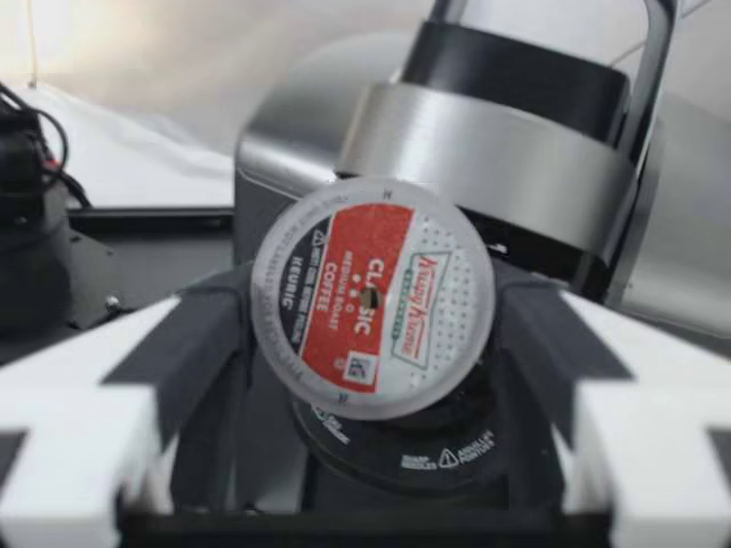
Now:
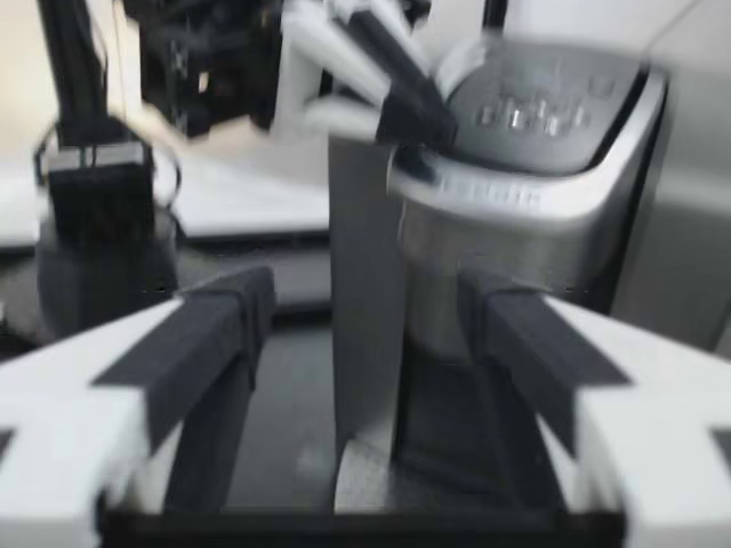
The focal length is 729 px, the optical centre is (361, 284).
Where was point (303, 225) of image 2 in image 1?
[225, 208]
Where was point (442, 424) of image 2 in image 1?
[356, 496]
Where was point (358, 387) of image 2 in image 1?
[261, 451]
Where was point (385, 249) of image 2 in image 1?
hidden
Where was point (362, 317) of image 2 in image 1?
[268, 383]
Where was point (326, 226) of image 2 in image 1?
hidden
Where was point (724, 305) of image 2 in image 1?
hidden
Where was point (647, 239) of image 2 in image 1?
hidden
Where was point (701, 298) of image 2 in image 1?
hidden
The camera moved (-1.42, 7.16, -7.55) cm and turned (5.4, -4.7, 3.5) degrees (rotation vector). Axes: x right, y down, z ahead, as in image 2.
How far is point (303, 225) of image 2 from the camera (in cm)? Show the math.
In image 1: (225, 208)
Lens distortion: small
With the camera's turn undone = (225, 208) rotated by (-5.4, 4.7, -3.5) degrees = (284, 284)
Disparity in y = 284 - 225 = 59 px
Pixels from centre = 284 - 284 = 0 px
Depth = (focal length × move down - pixels from centre × move ahead) / disparity = (729 × 7.16 - 0 × (-7.55)) / 59 = (5219.64 - 0) / 59 = 5219.64 / 59 = 88.5 cm
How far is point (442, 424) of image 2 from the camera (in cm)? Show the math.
In image 1: (356, 496)
Lens distortion: small
With the camera's turn undone = (356, 496) rotated by (-5.4, 4.7, -3.5) degrees = (432, 572)
Disparity in y = 572 - 424 = 148 px
Pixels from centre = 572 - 284 = 288 px
Depth = (focal length × move down - pixels from centre × move ahead) / disparity = (729 × 7.16 - 288 × (-7.55)) / 148 = (5219.64 - (-2174.4)) / 148 = 7394.04 / 148 = 50.0 cm
